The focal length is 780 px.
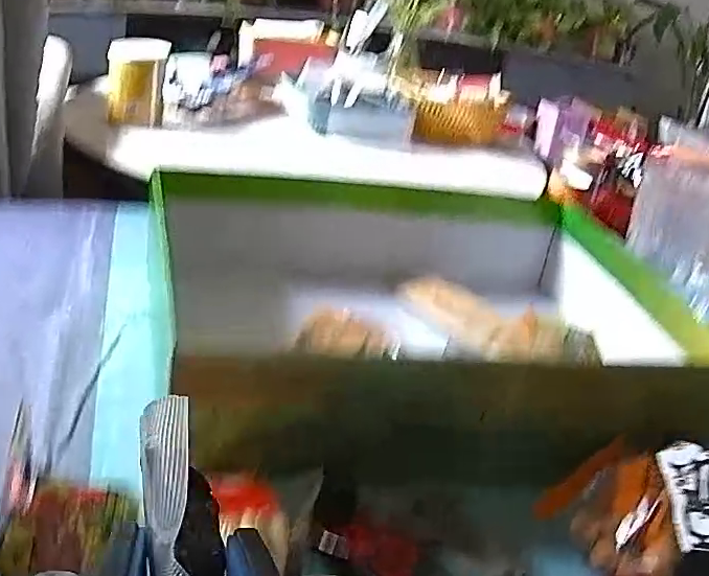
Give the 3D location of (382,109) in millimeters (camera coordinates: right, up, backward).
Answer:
(47, 263, -1142)

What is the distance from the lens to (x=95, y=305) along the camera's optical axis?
0.422 m

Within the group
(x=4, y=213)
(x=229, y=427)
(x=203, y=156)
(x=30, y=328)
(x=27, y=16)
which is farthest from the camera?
(x=203, y=156)

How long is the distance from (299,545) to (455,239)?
0.295 meters

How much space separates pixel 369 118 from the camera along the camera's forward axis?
114.0cm

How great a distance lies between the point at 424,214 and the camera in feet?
1.651

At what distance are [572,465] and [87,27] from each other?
7.738 feet

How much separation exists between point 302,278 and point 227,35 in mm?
2114

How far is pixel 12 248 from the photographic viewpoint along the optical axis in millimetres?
467

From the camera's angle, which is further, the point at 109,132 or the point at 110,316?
the point at 109,132

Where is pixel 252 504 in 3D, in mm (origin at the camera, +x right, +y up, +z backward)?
(-34, -74, -262)

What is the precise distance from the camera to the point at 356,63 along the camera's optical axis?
1.309m

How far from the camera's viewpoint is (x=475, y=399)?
1.037 ft

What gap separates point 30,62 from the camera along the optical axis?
0.710 meters

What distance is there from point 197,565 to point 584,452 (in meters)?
0.250

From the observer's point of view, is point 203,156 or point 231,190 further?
point 203,156

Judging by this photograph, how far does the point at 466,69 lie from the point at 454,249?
242.1 cm

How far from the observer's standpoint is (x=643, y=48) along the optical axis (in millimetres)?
3091

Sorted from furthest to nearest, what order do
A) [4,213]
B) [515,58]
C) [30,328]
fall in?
[515,58], [4,213], [30,328]

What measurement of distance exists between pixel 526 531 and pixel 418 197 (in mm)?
239

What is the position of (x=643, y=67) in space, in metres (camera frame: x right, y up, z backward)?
(1.274, 0.946, -3.131)

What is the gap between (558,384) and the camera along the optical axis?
323 millimetres
